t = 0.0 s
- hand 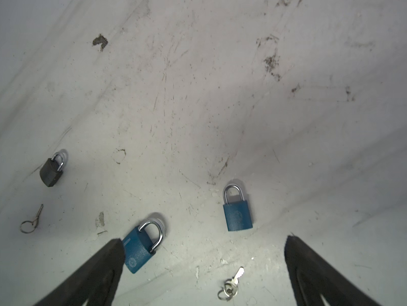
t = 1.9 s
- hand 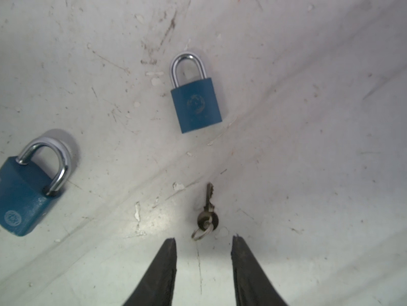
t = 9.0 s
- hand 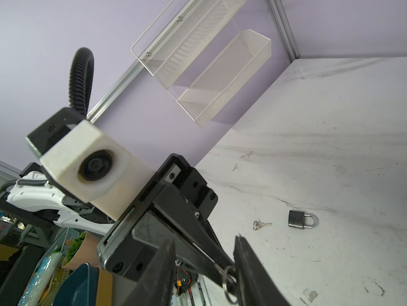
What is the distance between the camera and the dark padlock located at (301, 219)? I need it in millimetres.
355 millimeters
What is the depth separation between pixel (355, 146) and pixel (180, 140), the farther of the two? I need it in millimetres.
326 millimeters
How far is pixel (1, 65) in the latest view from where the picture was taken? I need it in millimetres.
447 millimeters
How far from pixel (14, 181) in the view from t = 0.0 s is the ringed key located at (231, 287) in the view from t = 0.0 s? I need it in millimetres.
402 millimeters
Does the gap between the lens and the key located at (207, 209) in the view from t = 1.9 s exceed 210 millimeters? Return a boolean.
false
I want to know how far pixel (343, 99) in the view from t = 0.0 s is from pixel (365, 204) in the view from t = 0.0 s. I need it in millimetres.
87 millimeters
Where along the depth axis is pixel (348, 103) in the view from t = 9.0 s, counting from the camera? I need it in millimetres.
439 millimeters
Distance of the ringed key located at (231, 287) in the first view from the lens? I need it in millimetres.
178 millimeters
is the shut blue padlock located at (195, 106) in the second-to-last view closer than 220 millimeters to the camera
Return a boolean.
true
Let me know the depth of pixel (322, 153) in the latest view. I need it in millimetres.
413 millimeters
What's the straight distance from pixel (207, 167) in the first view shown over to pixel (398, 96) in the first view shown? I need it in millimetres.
176 millimeters
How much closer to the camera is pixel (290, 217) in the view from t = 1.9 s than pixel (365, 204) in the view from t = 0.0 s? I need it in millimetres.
36 millimeters
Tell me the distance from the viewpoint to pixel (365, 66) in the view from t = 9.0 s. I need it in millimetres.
465 millimeters
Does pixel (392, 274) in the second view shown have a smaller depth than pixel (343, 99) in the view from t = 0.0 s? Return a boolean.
true
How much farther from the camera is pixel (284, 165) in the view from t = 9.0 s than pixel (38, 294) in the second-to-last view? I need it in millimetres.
327 millimeters
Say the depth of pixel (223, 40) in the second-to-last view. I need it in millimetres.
101 millimeters
